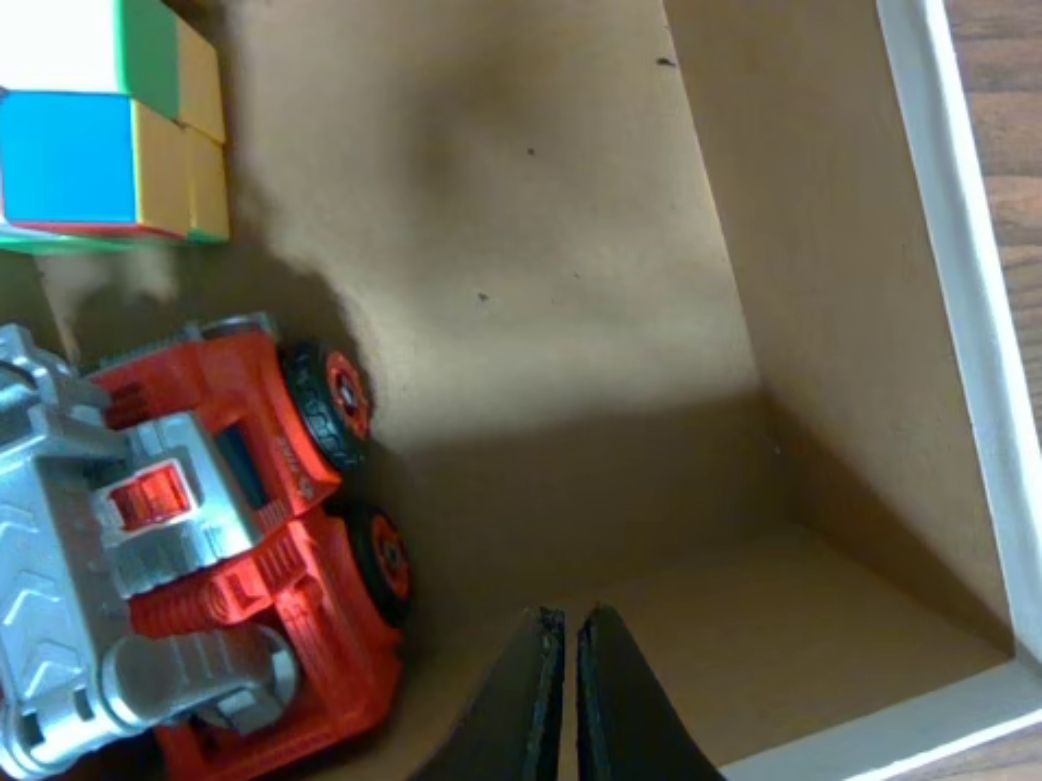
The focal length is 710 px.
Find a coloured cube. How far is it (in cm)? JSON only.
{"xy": [90, 149], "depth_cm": 13.7}
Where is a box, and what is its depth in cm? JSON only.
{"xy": [620, 208], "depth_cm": 19.8}
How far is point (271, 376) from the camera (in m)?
0.15
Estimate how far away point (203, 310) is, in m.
0.19
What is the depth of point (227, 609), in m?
0.14
